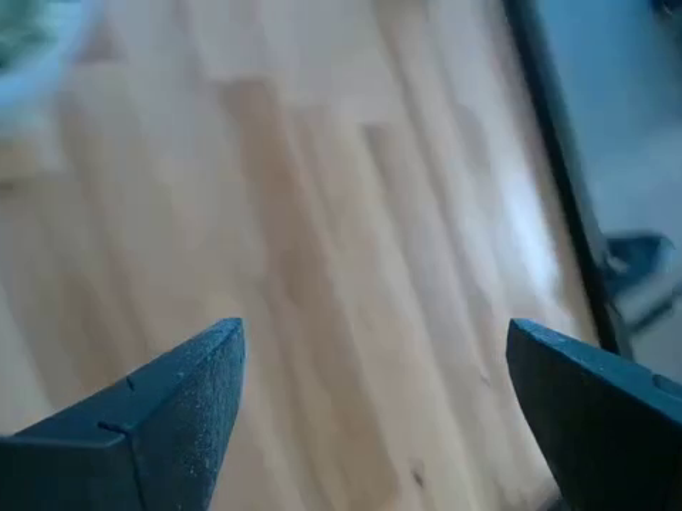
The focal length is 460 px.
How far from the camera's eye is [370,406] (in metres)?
0.30

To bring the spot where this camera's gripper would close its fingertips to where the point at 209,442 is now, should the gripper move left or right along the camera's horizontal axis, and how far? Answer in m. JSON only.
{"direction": "left", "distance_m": 0.034}

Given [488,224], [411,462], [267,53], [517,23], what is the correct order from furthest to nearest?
[517,23], [488,224], [411,462], [267,53]

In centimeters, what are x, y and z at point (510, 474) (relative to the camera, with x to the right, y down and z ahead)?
(13.3, 17.2, 35.9)

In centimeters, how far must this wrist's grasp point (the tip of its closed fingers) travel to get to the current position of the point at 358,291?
19.5

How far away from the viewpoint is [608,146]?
1.73 m

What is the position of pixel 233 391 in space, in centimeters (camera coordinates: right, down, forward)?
(-2.3, 2.9, 9.8)

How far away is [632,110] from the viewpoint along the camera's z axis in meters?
1.86

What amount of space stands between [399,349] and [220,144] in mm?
177

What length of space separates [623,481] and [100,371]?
22.6cm

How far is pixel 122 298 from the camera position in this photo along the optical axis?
0.768 feet

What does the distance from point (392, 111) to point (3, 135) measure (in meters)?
0.23

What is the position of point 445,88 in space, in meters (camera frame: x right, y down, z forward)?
(0.082, -0.130, 0.360)

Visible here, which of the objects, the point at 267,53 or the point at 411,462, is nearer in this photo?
the point at 267,53

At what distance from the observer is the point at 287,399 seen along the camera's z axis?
27.4 cm

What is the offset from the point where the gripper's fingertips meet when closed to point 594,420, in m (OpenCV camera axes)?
(0.032, 0.009, -0.033)

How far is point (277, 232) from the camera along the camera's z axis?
280 millimetres

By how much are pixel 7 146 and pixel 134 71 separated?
2.89 inches

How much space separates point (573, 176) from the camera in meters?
0.41

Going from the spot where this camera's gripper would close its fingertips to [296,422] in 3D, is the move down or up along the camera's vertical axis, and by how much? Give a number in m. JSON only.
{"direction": "down", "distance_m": 0.081}

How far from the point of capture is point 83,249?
227 mm

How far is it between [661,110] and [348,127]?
7.573 feet

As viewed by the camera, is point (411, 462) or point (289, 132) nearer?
point (289, 132)

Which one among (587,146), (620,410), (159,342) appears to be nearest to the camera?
(620,410)

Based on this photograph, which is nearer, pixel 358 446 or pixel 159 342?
pixel 159 342

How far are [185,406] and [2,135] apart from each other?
0.691ft

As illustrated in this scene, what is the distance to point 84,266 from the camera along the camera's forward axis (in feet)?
0.74
